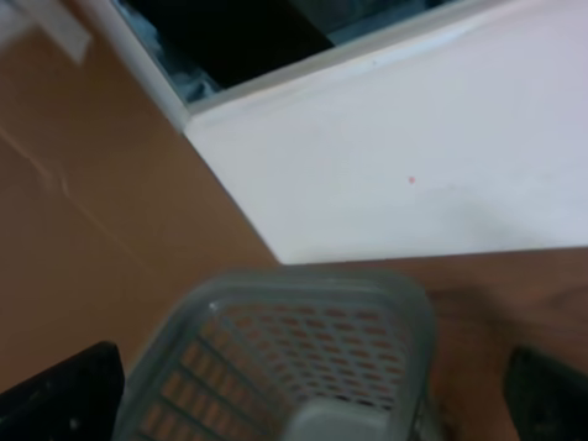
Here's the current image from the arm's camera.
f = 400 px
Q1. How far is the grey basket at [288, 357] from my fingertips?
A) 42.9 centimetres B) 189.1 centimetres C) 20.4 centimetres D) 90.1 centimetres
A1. A

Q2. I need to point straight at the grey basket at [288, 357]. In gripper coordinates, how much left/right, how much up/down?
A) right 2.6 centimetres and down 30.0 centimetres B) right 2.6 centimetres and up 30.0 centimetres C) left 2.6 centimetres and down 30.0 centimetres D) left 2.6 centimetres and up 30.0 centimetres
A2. C

